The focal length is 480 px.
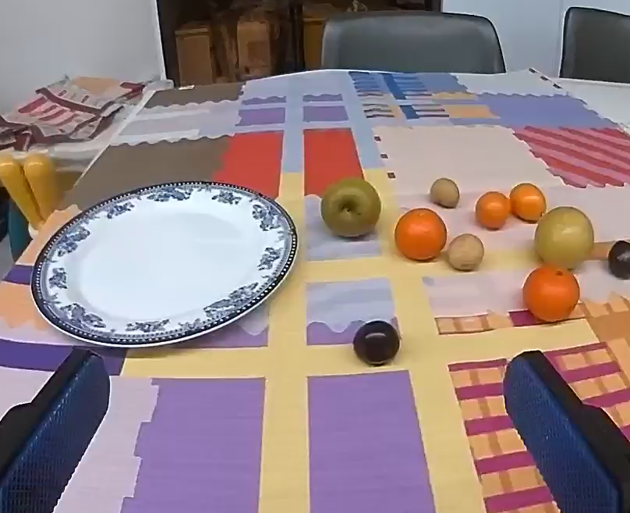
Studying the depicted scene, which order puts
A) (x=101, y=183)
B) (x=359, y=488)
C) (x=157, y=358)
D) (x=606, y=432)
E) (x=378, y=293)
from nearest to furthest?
(x=606, y=432) → (x=359, y=488) → (x=157, y=358) → (x=378, y=293) → (x=101, y=183)

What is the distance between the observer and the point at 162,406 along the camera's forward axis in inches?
10.35

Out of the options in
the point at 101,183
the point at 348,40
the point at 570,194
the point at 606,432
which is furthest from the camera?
the point at 348,40

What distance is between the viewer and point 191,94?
753 millimetres

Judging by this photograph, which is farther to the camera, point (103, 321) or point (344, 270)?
point (344, 270)

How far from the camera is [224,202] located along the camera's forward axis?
43.2 cm

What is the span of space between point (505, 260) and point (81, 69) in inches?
69.72

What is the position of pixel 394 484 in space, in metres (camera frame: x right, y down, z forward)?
(0.040, 0.116, 0.222)

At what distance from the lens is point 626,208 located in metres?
0.417

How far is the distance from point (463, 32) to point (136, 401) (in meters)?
0.863

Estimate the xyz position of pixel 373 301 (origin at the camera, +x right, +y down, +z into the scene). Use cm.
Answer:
(4.1, 3.1, 33.2)

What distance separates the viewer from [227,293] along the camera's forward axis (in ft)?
1.089

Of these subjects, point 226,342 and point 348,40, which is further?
point 348,40

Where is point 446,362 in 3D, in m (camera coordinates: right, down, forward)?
(0.081, 0.066, 0.284)

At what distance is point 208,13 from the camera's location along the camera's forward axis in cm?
138.4

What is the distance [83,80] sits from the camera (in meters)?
1.544

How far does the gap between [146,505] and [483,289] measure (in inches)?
10.42

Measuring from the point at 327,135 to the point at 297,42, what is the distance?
90.1 cm

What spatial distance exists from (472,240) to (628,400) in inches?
6.51

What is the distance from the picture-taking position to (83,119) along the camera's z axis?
1334mm

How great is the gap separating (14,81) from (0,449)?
80.99 inches

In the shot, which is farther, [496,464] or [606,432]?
[496,464]

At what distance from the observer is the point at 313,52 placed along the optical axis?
1347 millimetres
